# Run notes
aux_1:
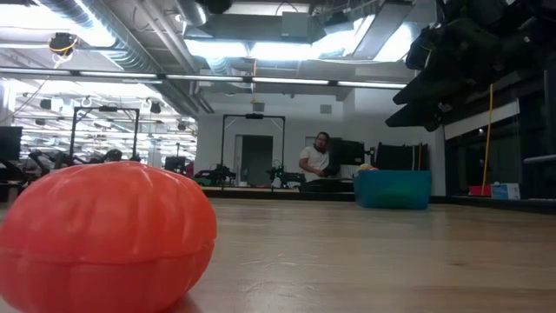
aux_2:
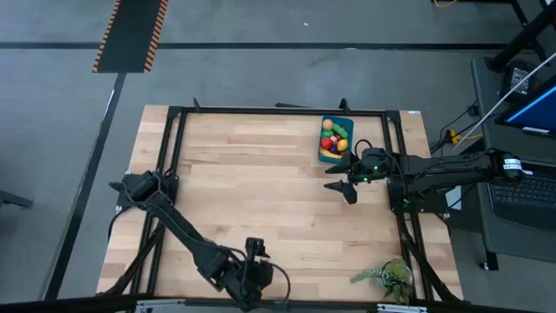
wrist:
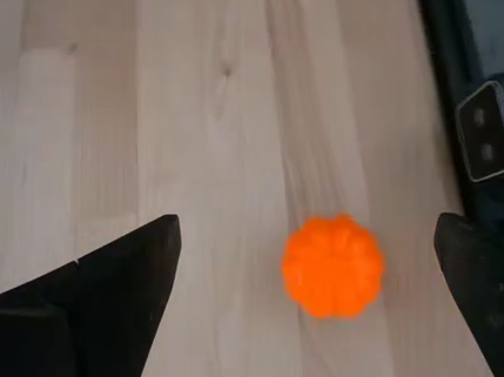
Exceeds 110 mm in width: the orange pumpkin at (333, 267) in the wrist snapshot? nope
